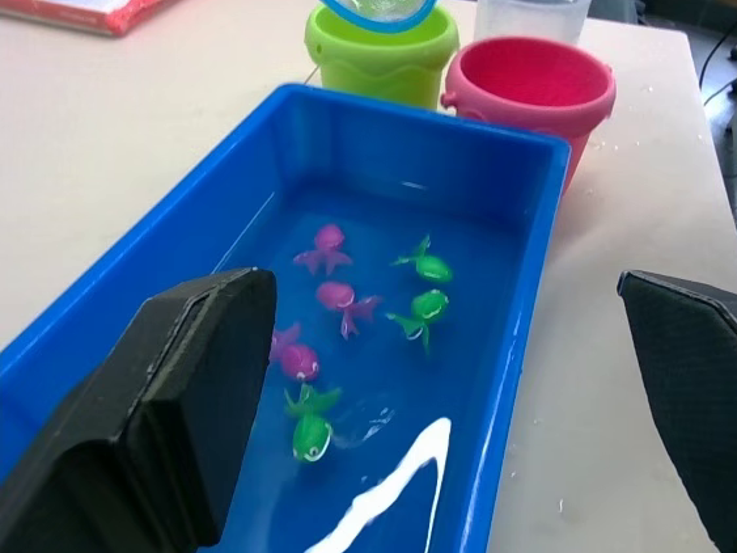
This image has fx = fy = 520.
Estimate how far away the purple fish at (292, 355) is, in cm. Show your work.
True span ≈ 1.7 cm
Edge pixels: (279, 363), (308, 346)
Apparent span = √((308 - 279)² + (363 - 346)²) = 34 px
Depth = focal length × true span / apparent span = 520 × 1.7 / 34 = 26.0 cm
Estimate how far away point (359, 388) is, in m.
0.263
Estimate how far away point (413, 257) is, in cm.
32.9
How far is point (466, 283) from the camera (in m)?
0.315
